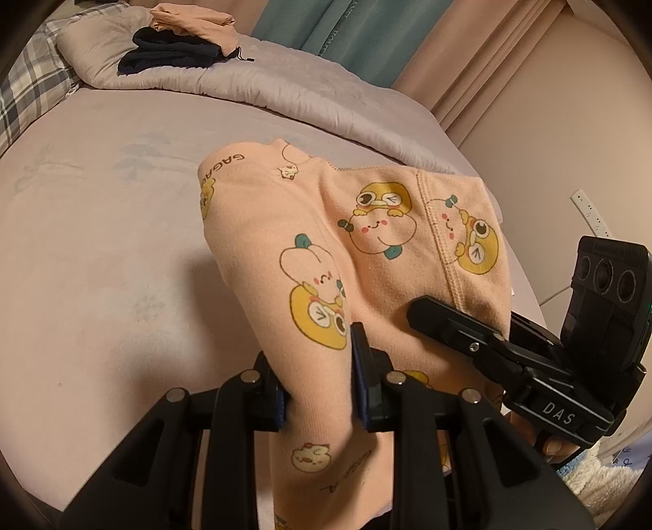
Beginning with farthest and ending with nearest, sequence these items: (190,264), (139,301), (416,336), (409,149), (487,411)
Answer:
(409,149), (190,264), (139,301), (416,336), (487,411)

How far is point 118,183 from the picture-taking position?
0.700 ft

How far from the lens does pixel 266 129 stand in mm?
414

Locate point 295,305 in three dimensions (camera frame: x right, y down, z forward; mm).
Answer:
(-11, 12, 85)

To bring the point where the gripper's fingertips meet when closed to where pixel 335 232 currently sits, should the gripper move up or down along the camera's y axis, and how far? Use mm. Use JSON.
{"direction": "up", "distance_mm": 56}

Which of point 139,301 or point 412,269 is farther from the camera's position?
point 139,301

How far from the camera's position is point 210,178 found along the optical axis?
109 mm

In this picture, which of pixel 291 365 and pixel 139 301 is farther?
pixel 139 301

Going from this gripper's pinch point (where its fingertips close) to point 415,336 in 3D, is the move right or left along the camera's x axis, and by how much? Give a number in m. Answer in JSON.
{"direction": "right", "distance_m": 0.049}

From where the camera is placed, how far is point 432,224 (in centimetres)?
13.9

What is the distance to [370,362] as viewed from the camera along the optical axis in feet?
0.28

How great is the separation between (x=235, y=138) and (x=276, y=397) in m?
0.41

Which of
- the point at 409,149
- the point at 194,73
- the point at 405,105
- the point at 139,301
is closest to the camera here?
the point at 139,301

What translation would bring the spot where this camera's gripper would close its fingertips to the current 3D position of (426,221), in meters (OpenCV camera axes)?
(0.060, -0.064, 0.010)

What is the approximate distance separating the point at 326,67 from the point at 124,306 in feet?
3.38

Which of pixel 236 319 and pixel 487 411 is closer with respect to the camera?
pixel 487 411

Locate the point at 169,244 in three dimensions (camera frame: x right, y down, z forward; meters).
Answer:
(-0.158, -0.025, 0.218)

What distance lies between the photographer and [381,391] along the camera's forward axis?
7.4 centimetres

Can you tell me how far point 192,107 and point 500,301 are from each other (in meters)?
0.55

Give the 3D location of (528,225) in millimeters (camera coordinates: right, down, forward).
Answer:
(1032, -225, 959)

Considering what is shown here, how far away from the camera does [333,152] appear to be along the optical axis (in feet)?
1.54

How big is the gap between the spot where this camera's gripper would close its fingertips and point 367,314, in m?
0.03

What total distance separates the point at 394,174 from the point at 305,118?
43.9cm

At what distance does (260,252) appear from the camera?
9.1cm

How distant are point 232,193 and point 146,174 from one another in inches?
9.69

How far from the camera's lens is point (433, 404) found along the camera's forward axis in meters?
0.07

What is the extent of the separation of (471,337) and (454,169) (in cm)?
70.9
